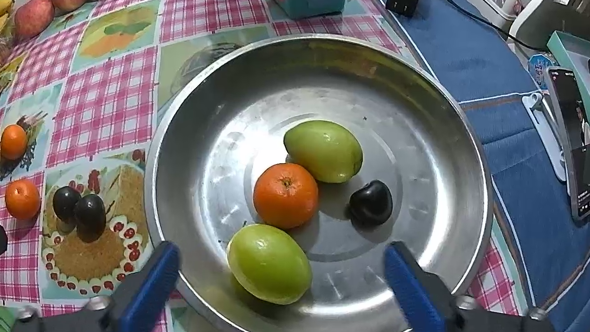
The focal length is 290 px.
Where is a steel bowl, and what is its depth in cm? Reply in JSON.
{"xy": [220, 132], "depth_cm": 21.3}
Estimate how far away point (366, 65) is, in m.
0.219
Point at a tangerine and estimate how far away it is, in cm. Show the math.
Location: (285, 193)
Opposite edges: (252, 197), (317, 194)
Apparent span = √((317 - 252)² + (197 - 194)²) = 65 px
Actual span ≈ 3.8 cm
Distance from the camera = focal length · actual span / apparent span = 290 · 3.8 / 65 = 17.0 cm
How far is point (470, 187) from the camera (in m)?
0.169
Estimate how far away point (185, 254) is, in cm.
15.4
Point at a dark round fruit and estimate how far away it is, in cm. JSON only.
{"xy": [66, 199], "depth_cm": 17.1}
